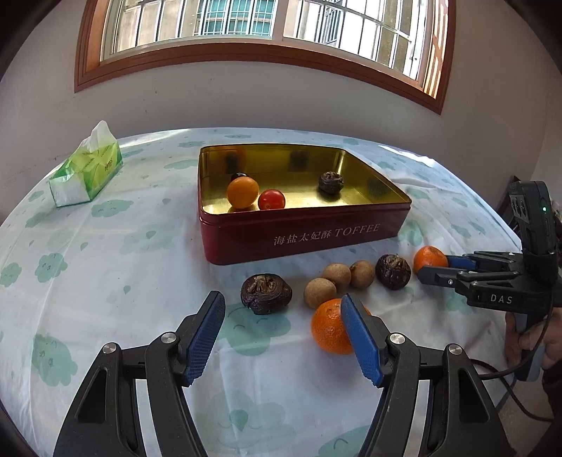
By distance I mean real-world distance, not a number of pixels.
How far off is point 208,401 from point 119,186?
325 millimetres

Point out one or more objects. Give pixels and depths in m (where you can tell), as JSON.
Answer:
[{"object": "cloud-print tablecloth", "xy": [105, 264], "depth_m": 0.156}, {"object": "orange fruit", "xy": [242, 192], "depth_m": 0.229}, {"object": "red toffee tin", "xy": [302, 239], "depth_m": 0.193}, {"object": "red tomato", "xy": [271, 199], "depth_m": 0.228}, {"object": "green tissue pack", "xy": [86, 167]}]

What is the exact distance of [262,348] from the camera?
0.427 ft

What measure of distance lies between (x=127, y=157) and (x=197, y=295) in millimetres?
398

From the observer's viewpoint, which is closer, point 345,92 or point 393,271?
point 393,271

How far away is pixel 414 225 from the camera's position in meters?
0.269

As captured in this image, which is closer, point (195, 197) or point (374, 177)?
point (195, 197)

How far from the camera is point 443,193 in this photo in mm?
425

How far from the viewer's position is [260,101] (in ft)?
1.976

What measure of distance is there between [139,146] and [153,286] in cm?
44.2

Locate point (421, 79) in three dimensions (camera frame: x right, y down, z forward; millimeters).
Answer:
(648, -737, 641)

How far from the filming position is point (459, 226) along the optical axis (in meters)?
0.309

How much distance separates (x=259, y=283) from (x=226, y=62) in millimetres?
693

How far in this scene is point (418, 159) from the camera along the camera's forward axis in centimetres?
63.2

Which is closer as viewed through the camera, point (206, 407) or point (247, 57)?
point (206, 407)

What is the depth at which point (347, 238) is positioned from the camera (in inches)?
8.44

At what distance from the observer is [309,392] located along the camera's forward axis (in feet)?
0.361

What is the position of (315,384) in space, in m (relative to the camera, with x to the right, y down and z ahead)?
(0.021, 0.093, 0.114)
